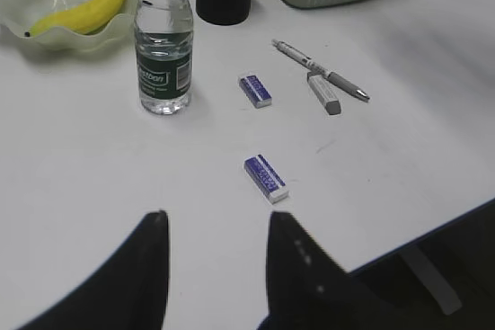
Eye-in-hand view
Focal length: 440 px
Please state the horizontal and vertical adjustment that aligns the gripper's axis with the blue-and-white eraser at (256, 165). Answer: right 4.4 centimeters / down 12.0 centimeters
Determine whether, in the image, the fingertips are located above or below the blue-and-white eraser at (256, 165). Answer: below
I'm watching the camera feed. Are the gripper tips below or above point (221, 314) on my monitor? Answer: above
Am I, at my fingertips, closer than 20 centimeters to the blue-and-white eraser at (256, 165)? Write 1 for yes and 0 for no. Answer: 0
